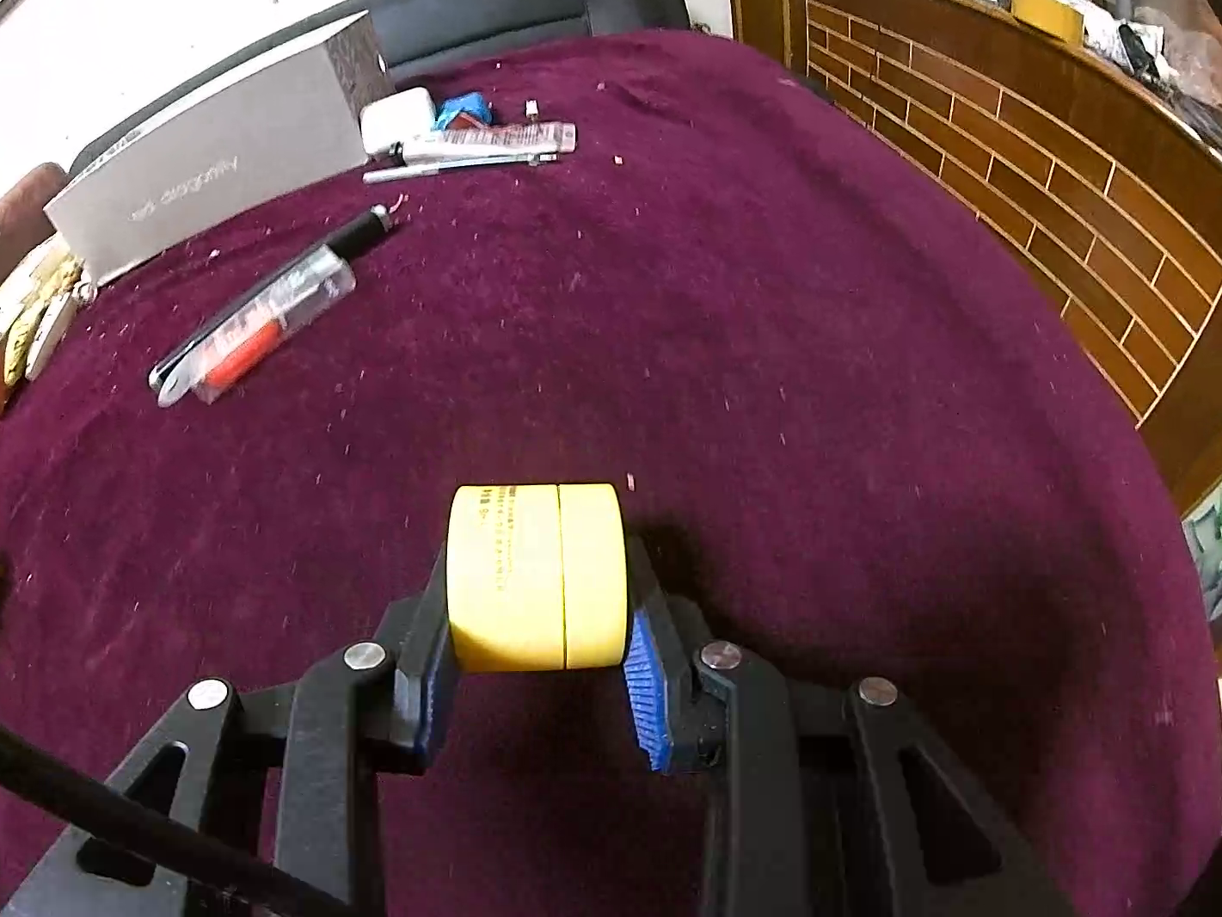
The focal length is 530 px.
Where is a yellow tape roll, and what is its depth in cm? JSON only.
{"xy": [533, 556], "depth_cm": 9.3}
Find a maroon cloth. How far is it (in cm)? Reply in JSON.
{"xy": [739, 315], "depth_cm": 17.0}
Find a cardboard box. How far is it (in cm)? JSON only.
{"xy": [275, 125], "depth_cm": 27.6}
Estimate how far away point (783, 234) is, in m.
0.191
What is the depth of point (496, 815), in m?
0.095
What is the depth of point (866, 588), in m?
0.108
